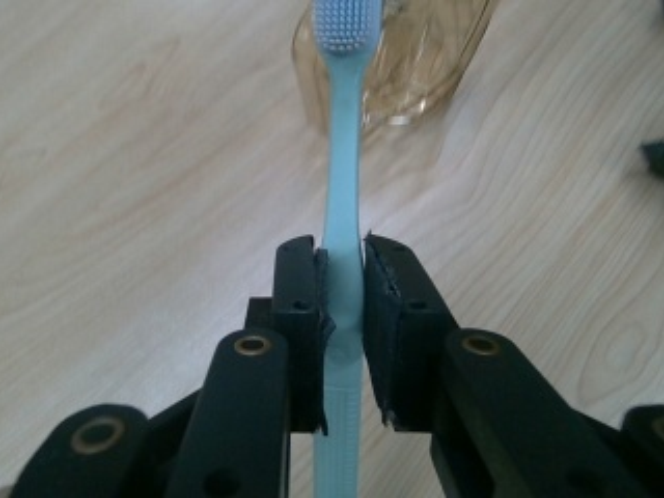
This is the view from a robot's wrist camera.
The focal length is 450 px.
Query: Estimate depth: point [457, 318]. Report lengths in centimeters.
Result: Approx. 21.2 centimeters
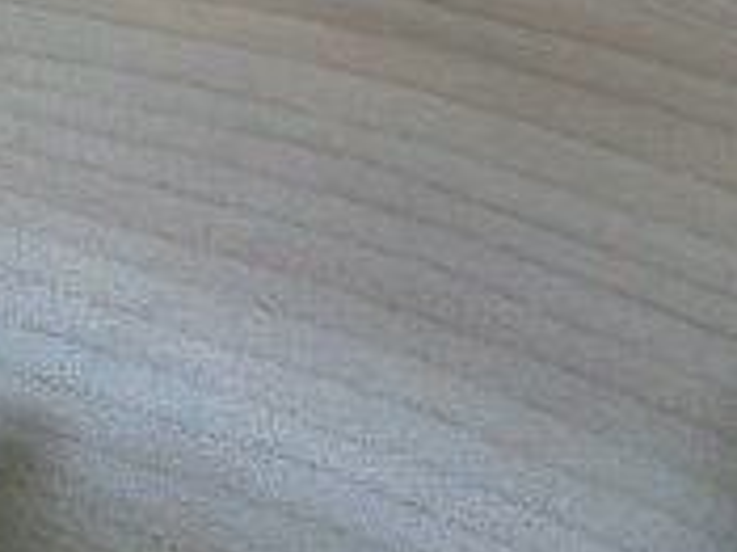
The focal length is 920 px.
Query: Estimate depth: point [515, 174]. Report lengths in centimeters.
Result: Approx. 11.3 centimeters
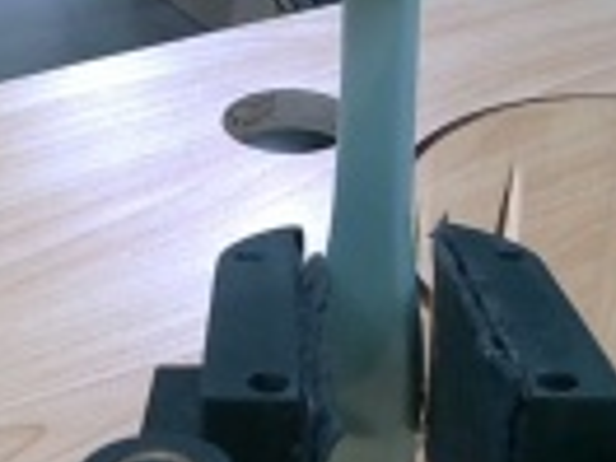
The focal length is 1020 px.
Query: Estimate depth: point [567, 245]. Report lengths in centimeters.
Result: Approx. 18.3 centimeters
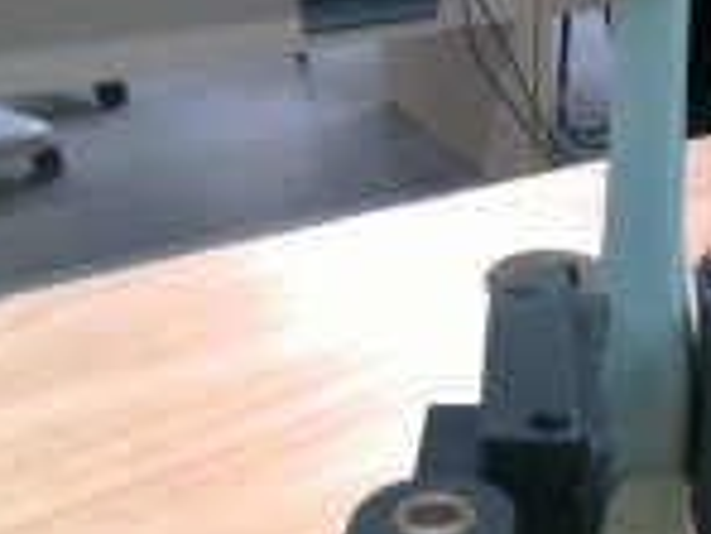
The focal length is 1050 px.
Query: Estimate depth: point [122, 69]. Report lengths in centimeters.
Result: Approx. 146.5 centimeters
